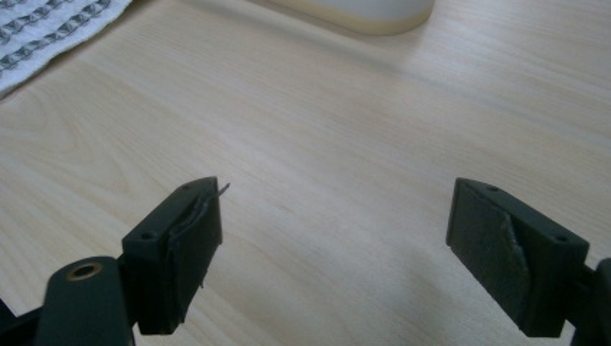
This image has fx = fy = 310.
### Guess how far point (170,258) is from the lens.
Around 2.5 inches.

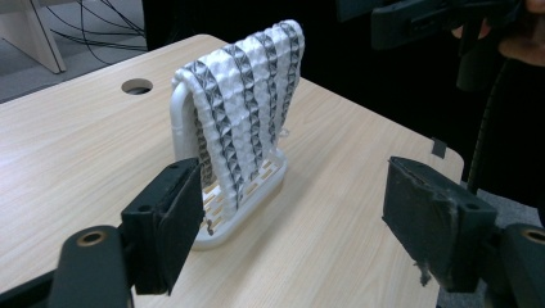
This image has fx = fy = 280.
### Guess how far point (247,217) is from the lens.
Around 12.8 inches.

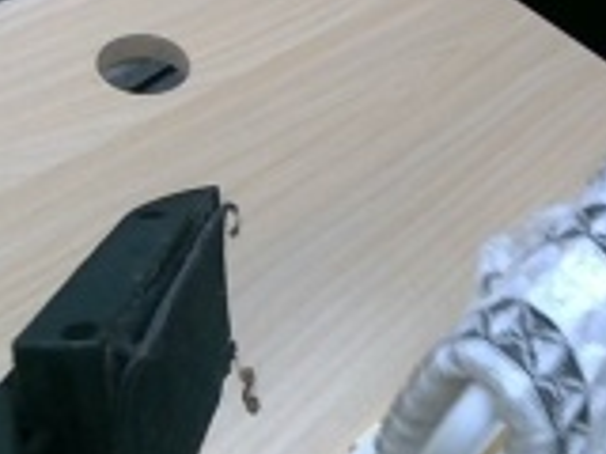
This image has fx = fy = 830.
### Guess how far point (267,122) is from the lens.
Around 17.5 inches.

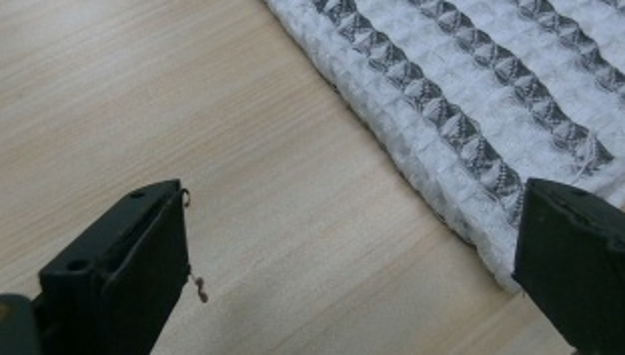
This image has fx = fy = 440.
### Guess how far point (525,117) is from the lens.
Around 5.8 inches.

